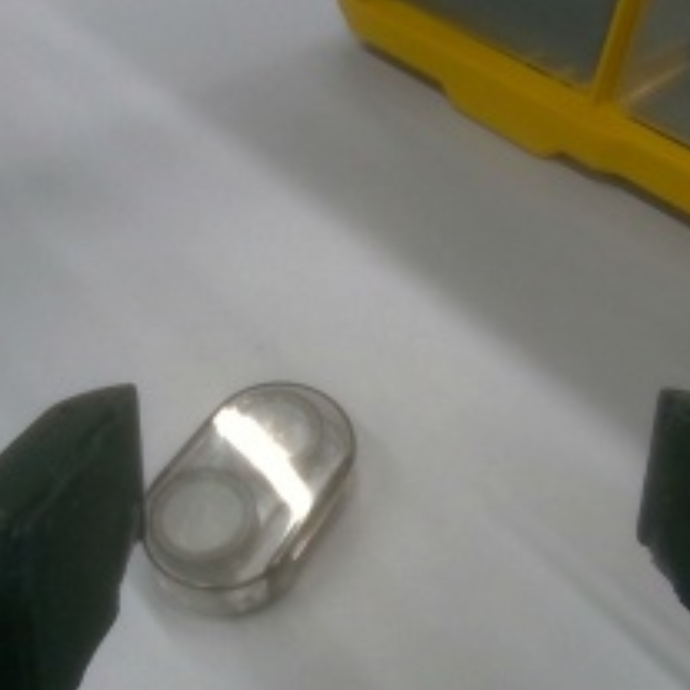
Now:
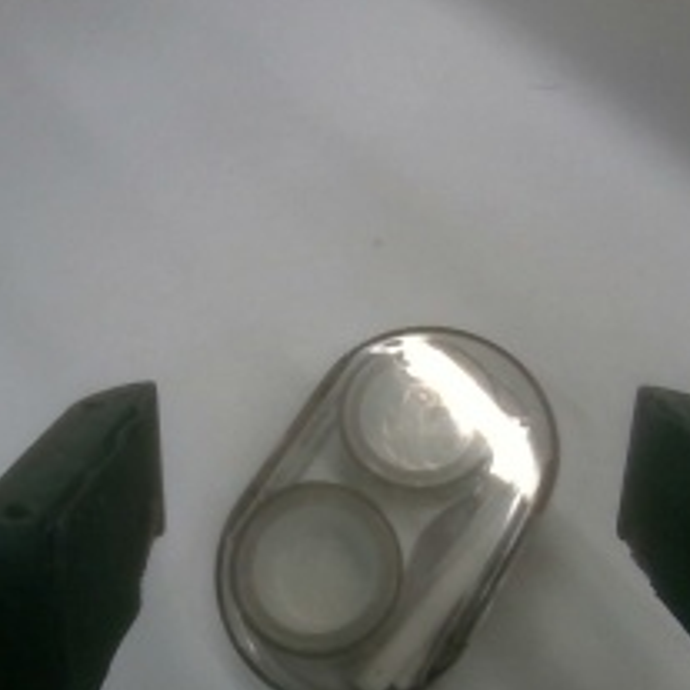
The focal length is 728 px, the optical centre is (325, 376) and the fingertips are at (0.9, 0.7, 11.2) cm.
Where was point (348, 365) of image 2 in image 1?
[231, 406]
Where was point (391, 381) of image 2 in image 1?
[257, 413]
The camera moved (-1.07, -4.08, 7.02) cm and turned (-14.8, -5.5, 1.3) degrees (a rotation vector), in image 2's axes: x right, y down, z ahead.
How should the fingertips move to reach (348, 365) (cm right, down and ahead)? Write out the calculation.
Same point in image 1: (231, 406)
Lens distortion: small
Without the rotation = (231, 406) rotated by (14.8, 5.5, -1.3) degrees = (299, 217)
Disparity in y = 217 − 365 = -148 px
Pixels from centre = 217 − 376 = -159 px
Depth = (focal length × move down − pixels from centre × move ahead) / disparity = (728 × (-4.08) − (-159) × 7.02) / (-148) = (-2970.24 − (-1116.18)) / (-148) = -1854.06 / (-148) = 12.5 cm
Right of the camera = (x − centre x) × depth / focal length = (348 − 325) × 12.5 / 728 = 0.4 cm
Down from the camera = (y − centre y) × depth / focal length = (365 − 376) × 12.5 / 728 = -0.2 cm
Offset = (right, down, depth) − fingertips = (0.4, -0.2, 12.5) − (0.9, 0.7, 11.2) = (-0.5, -0.9, 1.3) cm
Between the fingers? maybe
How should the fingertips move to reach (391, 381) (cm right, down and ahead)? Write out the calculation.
Same point in image 1: (257, 413)
Lens distortion: small
Without the rotation = (257, 413) rotated by (14.8, 5.5, -1.3) degrees = (325, 224)
Disparity in y = 224 − 381 = -157 px
Pixels from centre = 224 − 376 = -152 px
Depth = (focal length × move down − pixels from centre × move ahead) / disparity = (728 × (-4.08) − (-152) × 7.02) / (-157) = (-2970.24 − (-1067.04)) / (-157) = -1903.2 / (-157) = 12.1 cm
Right of the camera = (x − centre x) × depth / focal length = (391 − 325) × 12.1 / 728 = 1.1 cm
Down from the camera = (y − centre y) × depth / focal length = (381 − 376) × 12.1 / 728 = 0.1 cm
Offset = (right, down, depth) − fingertips = (1.1, 0.1, 12.1) − (0.9, 0.7, 11.2) = (0.2, -0.6, 0.9) cm
Between the fingers? maybe
